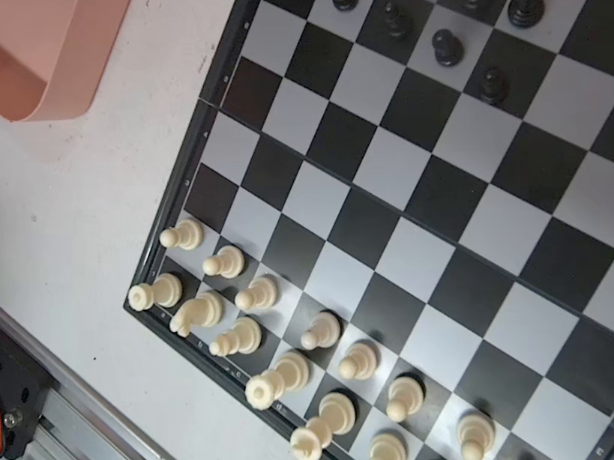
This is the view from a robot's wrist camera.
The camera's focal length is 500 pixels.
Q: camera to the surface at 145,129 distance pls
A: About 31.2 cm
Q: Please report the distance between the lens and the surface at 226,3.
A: About 28.4 cm
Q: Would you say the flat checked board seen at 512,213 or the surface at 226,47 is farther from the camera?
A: The surface at 226,47
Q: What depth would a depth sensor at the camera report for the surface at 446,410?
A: About 22.7 cm
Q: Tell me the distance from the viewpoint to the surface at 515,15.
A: About 20.1 cm
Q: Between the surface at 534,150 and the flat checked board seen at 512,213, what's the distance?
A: About 2.6 cm
